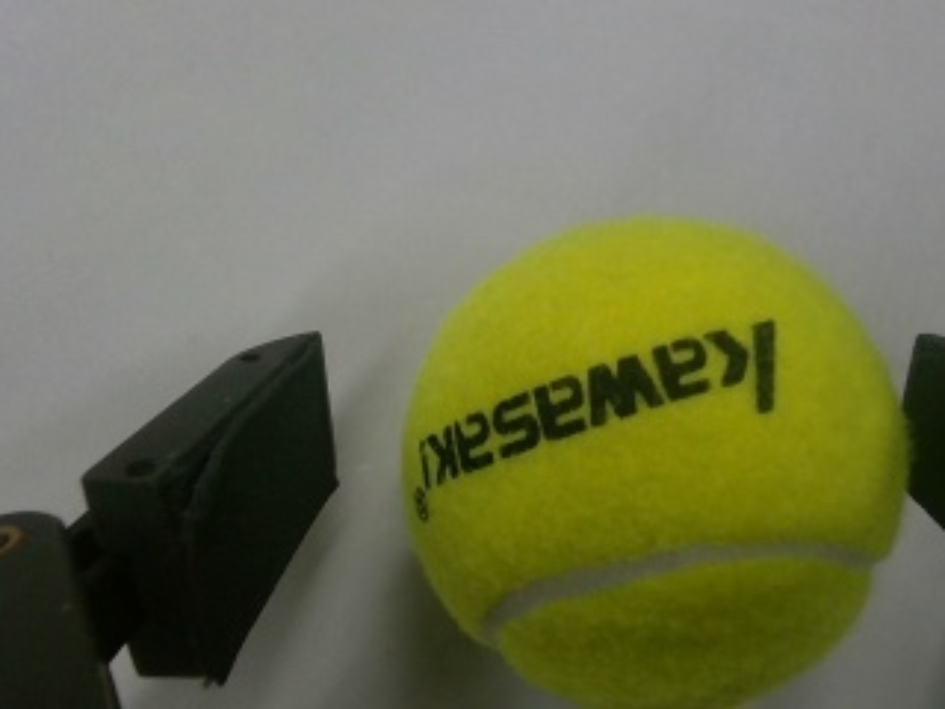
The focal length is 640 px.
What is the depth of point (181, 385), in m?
0.11
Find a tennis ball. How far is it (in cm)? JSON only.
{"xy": [660, 456], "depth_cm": 5.3}
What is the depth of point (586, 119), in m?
0.15
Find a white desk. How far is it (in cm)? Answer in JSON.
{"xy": [220, 152], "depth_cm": 12.2}
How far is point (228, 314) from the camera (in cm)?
11.4
